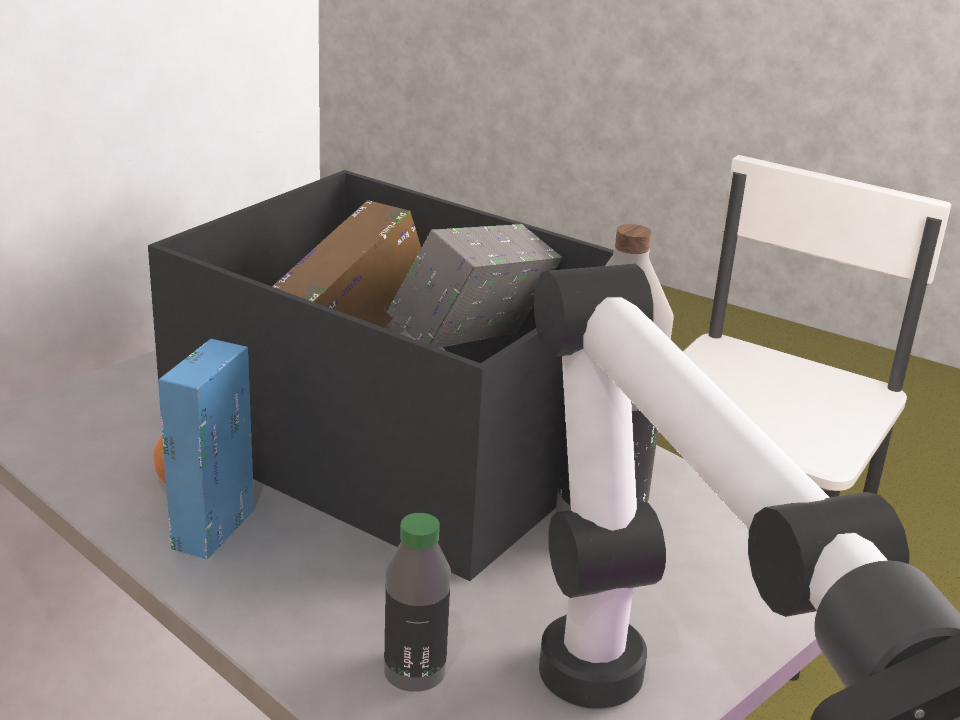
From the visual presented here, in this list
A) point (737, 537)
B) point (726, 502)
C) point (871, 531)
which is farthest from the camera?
point (737, 537)

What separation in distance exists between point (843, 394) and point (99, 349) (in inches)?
58.83

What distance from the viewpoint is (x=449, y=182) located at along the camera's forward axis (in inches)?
169.12

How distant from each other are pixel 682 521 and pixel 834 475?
1.028 m

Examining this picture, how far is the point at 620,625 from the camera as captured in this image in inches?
39.26

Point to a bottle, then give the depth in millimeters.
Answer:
[417,607], 978 millimeters

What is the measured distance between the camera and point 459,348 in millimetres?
1449

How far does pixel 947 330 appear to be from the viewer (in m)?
3.572

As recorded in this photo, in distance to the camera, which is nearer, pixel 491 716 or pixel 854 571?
pixel 854 571

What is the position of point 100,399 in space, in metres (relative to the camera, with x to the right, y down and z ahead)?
(-0.423, 0.044, 1.402)

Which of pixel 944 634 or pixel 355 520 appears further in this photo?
pixel 355 520

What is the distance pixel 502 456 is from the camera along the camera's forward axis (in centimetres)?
112.6

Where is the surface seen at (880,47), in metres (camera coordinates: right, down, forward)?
(1.074, -0.838, 3.376)

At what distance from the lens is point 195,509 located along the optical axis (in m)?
1.134

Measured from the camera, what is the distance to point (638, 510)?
0.978 meters

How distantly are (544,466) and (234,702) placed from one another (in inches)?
37.91

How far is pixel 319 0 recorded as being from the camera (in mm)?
4296

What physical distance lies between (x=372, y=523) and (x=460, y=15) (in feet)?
10.156
